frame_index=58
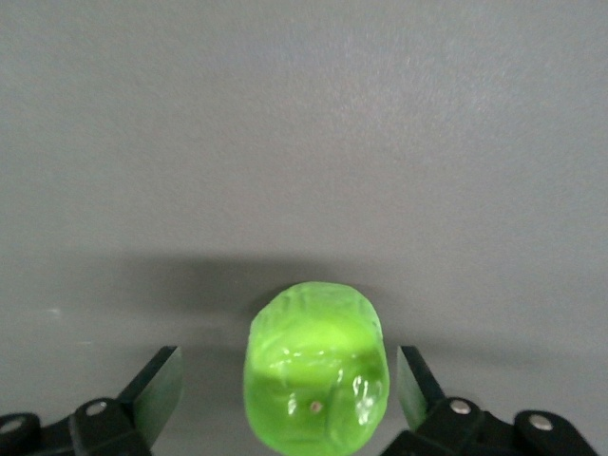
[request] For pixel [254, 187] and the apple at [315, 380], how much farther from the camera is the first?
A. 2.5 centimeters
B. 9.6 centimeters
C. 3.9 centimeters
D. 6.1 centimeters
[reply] D
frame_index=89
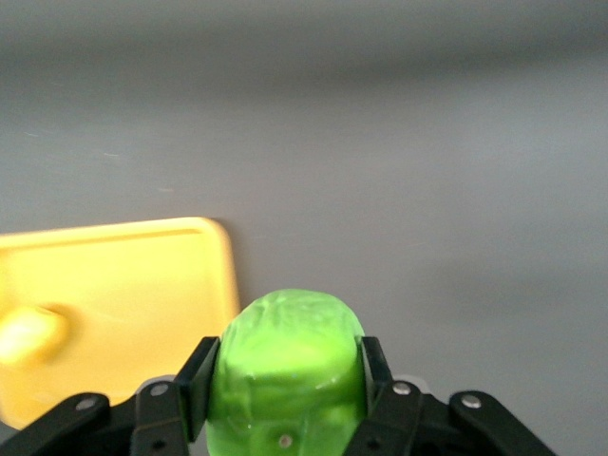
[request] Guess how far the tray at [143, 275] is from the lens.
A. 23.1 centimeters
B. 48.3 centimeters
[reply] B
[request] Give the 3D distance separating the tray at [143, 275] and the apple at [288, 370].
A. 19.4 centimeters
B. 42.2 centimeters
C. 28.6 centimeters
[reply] B
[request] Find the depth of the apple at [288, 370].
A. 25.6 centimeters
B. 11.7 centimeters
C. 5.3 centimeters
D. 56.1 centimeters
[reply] B
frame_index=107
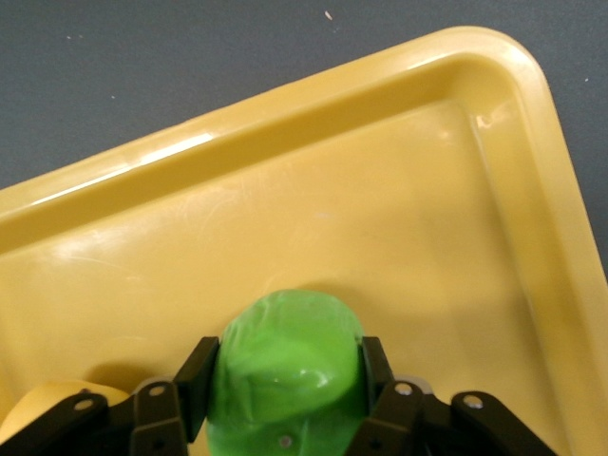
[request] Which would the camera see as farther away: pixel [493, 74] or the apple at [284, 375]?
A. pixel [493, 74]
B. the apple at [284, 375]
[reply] A
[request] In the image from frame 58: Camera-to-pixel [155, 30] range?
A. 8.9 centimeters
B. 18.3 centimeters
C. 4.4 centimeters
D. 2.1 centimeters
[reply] B
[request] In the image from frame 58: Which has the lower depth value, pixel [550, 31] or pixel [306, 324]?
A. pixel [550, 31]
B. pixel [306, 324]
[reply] B
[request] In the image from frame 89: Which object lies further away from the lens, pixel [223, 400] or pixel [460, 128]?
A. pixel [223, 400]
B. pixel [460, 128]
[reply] B
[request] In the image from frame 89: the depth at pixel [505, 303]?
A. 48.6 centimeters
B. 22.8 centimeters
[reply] A
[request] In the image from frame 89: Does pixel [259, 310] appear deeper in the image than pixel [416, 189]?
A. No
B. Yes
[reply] A
